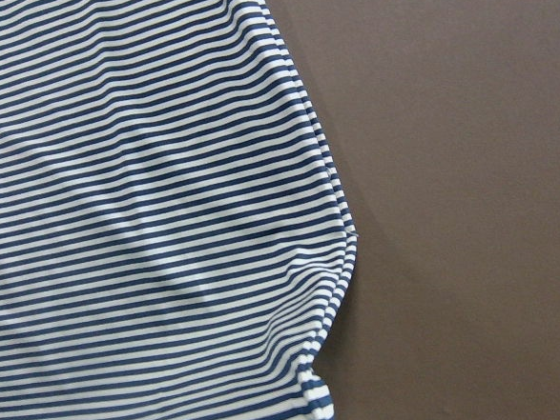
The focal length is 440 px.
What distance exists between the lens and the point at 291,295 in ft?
0.75

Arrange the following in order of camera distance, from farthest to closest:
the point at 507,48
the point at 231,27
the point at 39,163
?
the point at 39,163 → the point at 231,27 → the point at 507,48

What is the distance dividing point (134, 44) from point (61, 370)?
0.641 ft

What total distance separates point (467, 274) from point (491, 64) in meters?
0.11

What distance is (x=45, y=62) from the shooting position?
0.27m

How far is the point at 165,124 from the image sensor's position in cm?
25.4

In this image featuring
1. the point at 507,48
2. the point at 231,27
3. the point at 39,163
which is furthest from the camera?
the point at 39,163

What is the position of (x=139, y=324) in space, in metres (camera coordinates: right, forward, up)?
(-0.080, 0.253, -0.065)

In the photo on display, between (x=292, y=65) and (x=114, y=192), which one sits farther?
(x=114, y=192)

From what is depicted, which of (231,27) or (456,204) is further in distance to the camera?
(231,27)

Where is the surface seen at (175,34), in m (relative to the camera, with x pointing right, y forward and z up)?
(-0.060, 0.253, 0.100)

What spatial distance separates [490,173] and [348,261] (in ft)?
0.27

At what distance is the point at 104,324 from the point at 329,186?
15.2 cm

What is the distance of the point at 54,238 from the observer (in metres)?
0.27

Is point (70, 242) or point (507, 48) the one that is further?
point (70, 242)

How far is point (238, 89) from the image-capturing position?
0.24m

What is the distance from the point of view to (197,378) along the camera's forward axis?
0.24m

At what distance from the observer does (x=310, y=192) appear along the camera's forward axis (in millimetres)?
234

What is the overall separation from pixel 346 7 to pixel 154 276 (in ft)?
0.60

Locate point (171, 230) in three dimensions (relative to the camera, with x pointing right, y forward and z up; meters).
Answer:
(-0.062, 0.251, -0.011)

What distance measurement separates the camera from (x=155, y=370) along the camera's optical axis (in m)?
0.25

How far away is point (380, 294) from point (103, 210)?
164mm

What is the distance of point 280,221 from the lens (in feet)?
0.78
